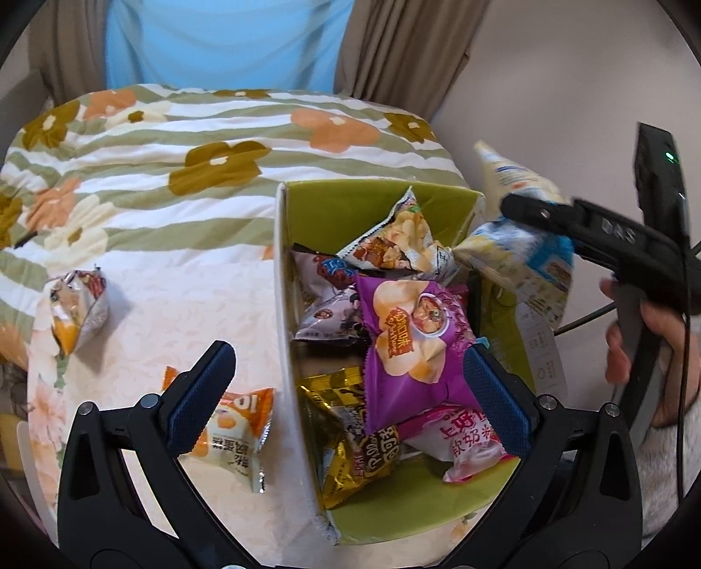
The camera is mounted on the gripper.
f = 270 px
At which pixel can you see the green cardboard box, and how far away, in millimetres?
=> (364,199), 285mm
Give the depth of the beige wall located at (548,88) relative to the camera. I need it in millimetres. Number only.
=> 573
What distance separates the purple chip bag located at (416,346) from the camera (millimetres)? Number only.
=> 177
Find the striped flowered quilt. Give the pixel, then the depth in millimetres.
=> (210,145), 658mm
